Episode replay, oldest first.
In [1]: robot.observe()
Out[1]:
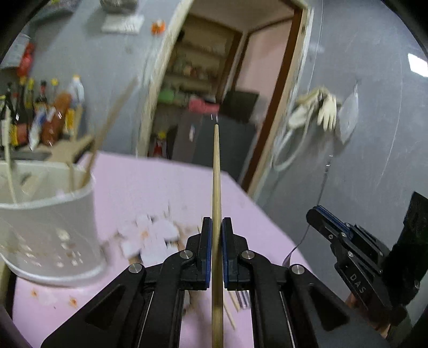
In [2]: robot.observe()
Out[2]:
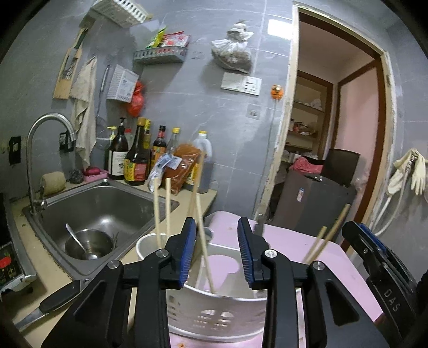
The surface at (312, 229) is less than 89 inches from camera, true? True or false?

True

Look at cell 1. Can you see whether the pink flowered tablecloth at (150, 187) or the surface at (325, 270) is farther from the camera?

The surface at (325, 270)

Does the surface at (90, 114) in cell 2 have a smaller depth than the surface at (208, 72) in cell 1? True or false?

True

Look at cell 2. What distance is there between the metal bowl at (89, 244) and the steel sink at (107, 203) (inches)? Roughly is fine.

8 inches

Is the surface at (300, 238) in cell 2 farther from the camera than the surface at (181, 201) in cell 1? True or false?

True

